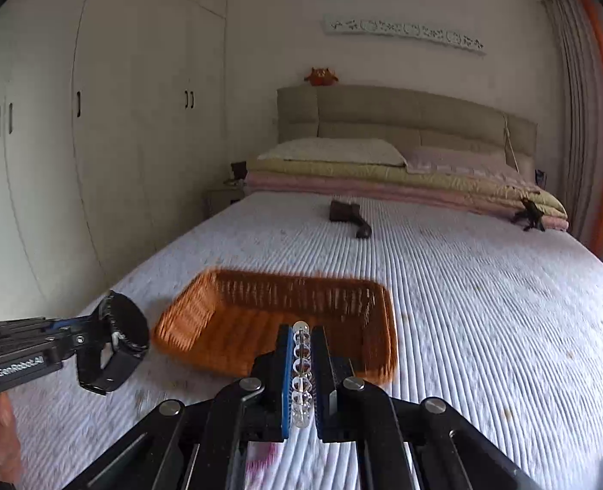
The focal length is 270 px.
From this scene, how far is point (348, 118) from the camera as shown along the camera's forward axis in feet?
5.122

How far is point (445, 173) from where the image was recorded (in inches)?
41.25

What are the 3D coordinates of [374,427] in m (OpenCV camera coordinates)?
(0.019, 0.047, 0.055)

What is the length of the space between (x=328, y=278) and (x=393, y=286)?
0.168 metres

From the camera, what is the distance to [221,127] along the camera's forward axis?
1.871 metres

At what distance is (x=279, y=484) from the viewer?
16.7cm

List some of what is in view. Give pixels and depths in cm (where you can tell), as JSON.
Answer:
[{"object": "clear bead bracelet", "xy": [301, 375]}, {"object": "watch", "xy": [124, 327], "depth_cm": 14.1}, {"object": "orange wicker basket", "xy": [225, 301], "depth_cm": 41.3}, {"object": "dark brown brush", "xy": [352, 217], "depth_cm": 82.0}]

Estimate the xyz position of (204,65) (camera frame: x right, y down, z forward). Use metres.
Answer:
(-0.699, -1.328, 1.503)

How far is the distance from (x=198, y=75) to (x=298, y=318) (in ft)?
6.113

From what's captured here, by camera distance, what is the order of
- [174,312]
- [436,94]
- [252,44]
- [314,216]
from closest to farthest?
[174,312] < [314,216] < [436,94] < [252,44]

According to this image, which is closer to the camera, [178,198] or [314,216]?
[314,216]

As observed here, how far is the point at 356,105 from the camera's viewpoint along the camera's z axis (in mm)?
1522

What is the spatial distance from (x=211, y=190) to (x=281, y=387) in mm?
1918

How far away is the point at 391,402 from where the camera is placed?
65 millimetres

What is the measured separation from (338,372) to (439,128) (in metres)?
1.796

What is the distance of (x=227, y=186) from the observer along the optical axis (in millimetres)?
1851

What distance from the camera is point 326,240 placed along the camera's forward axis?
2.255 ft
